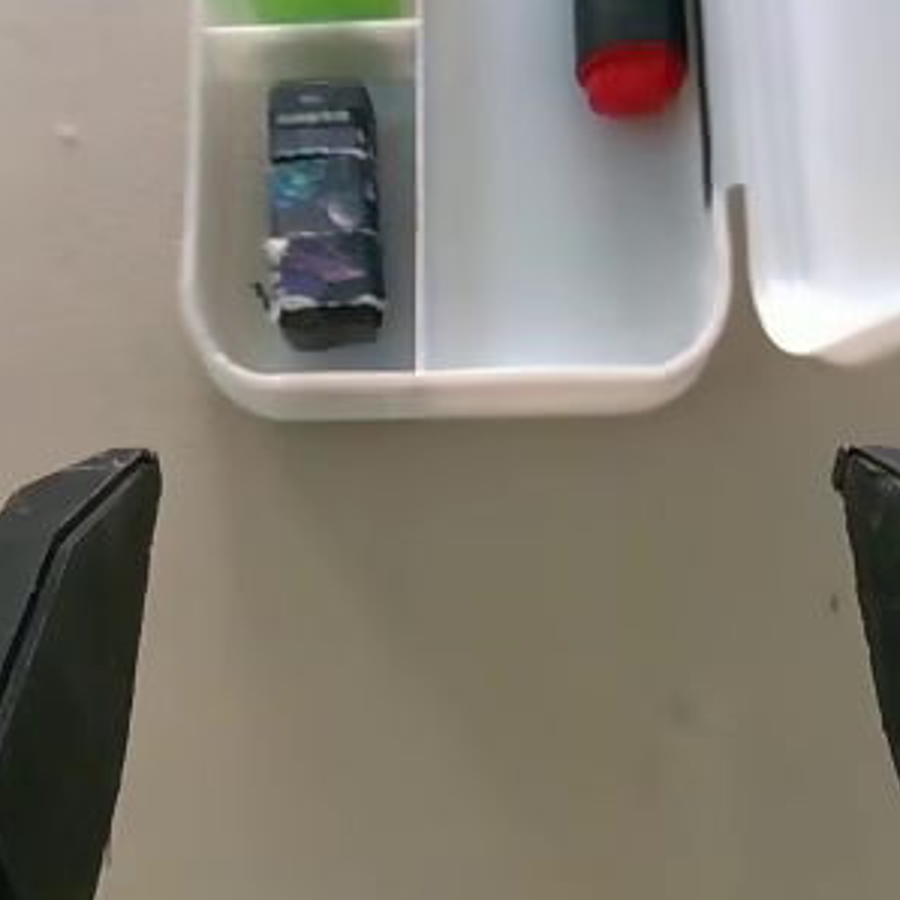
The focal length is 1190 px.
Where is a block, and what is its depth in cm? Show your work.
Location: (323, 209)
Edges: (325, 82), (325, 347)
Size in the image = 347 - 82 = 265 px
Physical size ≈ 4.4 cm
Distance from the camera = focal length × physical size / size in the image = 1190 × 4.4 / 265 = 19.8 cm
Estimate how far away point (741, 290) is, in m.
0.198
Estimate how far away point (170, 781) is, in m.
0.185
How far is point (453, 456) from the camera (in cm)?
19.4
